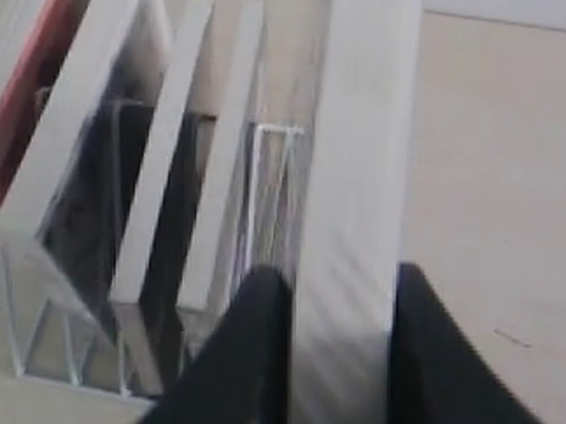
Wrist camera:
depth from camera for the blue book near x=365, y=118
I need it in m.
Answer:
0.094 m, roughly.
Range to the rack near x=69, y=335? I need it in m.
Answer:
Around 0.532 m.
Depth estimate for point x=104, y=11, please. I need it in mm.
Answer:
395 mm.
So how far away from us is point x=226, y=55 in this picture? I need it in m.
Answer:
I'd estimate 0.622 m.
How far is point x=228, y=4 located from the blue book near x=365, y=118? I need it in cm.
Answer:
It's about 56.6 cm.
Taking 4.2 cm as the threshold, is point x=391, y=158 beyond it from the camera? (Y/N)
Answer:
Y
